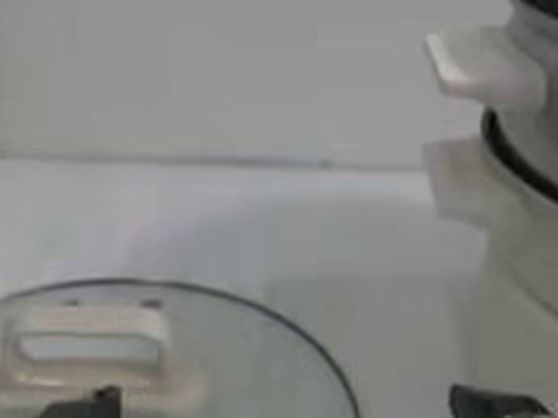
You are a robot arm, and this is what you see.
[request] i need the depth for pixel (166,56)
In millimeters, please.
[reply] 711 mm
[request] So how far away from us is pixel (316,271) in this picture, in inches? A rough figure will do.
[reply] 23 in
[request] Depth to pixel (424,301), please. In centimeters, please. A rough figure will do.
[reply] 55 cm
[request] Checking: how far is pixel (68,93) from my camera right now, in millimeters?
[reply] 728 mm
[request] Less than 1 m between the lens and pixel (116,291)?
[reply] Yep
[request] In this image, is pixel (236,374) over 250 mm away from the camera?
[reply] Yep
